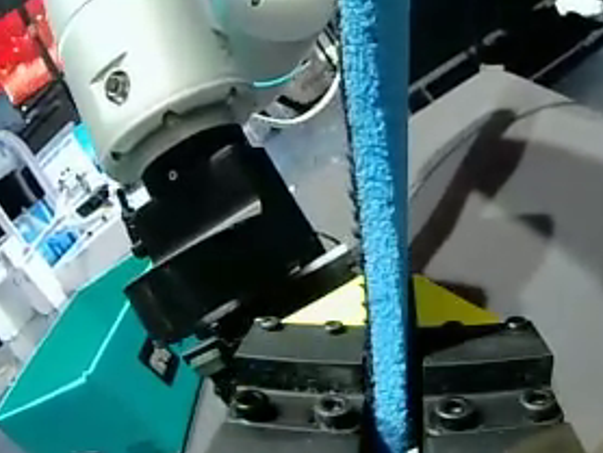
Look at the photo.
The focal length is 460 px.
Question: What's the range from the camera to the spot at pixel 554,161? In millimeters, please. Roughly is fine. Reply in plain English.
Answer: That's 463 millimeters.

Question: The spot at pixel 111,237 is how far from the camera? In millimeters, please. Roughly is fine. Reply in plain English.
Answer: It's about 5050 millimeters away.

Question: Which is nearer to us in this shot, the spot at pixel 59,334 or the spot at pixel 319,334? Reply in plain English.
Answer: the spot at pixel 319,334

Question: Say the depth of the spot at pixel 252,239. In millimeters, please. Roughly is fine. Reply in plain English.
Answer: Its depth is about 184 millimeters.

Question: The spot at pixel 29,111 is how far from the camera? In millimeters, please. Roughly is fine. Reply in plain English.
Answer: Roughly 5742 millimeters from the viewpoint.

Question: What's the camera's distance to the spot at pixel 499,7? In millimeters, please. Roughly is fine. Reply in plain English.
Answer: Close to 2003 millimeters.

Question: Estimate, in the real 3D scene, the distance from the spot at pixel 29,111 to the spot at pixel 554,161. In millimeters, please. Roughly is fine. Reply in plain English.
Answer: About 6954 millimeters.

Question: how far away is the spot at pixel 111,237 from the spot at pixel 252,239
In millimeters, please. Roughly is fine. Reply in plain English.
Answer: I get 5340 millimeters.

